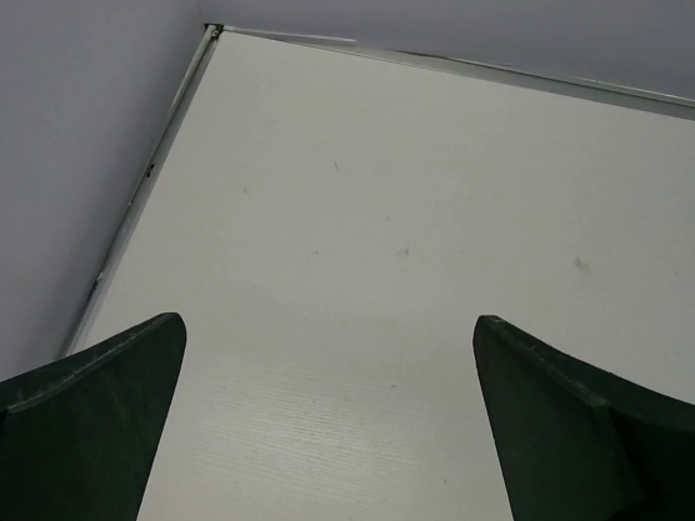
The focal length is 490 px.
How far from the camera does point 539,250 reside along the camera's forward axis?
52.1cm

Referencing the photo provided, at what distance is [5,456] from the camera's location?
0.072 meters

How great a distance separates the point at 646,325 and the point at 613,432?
0.497 meters

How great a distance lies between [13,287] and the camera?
1.337ft

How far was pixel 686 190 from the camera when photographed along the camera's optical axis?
1.881 feet

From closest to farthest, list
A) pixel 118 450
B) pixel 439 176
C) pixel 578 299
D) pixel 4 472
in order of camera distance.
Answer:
pixel 4 472, pixel 118 450, pixel 578 299, pixel 439 176

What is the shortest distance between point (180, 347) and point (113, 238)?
1.489ft

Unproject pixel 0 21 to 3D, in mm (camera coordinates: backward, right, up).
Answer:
(-348, -248, 171)

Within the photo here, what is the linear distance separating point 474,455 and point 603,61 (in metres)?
0.541

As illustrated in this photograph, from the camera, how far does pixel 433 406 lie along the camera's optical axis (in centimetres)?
44.2

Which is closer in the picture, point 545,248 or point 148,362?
point 148,362

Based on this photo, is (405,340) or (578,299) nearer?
(405,340)

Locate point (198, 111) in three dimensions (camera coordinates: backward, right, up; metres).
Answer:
(-0.589, -0.180, 0.179)

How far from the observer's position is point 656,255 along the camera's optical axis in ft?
1.734

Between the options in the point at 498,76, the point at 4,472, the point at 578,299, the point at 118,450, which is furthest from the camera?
the point at 498,76

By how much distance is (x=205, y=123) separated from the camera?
58.0cm

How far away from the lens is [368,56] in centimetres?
65.2

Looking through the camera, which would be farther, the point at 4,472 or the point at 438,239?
the point at 438,239

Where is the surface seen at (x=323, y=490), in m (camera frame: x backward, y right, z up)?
(-0.406, -0.020, -0.193)

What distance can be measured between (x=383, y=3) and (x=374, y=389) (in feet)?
1.590

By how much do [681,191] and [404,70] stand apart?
0.368 metres

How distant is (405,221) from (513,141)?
0.601ft

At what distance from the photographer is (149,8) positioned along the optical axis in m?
0.542
